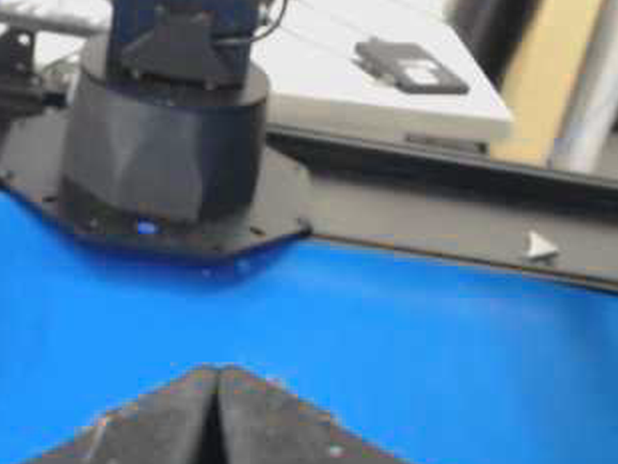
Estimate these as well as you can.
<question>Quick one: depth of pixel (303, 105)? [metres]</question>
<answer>1.177 metres</answer>
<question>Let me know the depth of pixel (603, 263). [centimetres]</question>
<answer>89.6 centimetres</answer>
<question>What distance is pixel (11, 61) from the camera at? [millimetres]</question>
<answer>945 millimetres</answer>
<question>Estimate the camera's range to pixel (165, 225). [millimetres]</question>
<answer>779 millimetres</answer>
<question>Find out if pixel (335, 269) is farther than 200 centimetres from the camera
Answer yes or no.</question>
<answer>No</answer>
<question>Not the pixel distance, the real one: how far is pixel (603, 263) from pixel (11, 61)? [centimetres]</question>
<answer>44.2 centimetres</answer>
